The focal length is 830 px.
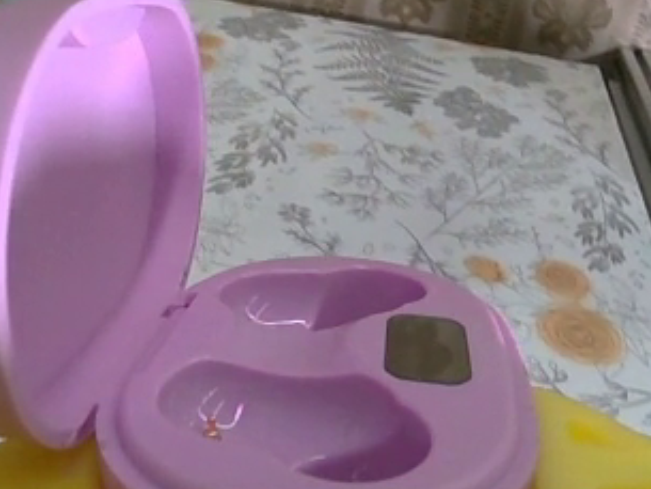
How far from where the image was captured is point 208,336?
86 millimetres

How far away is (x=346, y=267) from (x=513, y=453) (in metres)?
0.040

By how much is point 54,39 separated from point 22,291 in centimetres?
2.5

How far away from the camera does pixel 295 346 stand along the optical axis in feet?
0.282

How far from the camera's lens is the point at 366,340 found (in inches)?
3.42

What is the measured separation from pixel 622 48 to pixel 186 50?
68.1cm

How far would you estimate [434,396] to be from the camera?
0.251ft

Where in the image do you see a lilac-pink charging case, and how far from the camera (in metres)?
(312,440), 0.079 metres

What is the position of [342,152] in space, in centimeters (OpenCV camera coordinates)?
(1.0, -5.6, 49.8)

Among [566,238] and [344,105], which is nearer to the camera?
[566,238]

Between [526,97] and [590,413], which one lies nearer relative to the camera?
[590,413]

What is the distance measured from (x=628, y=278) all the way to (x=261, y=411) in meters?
0.385

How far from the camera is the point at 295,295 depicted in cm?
10.5

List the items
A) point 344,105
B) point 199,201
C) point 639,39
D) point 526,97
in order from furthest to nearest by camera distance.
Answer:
point 639,39, point 526,97, point 344,105, point 199,201

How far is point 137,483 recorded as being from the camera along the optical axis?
6.6cm

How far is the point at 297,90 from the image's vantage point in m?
0.561

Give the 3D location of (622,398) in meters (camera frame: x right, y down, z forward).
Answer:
(0.123, 0.063, 0.358)

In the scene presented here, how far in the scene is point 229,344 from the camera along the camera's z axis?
0.085 meters
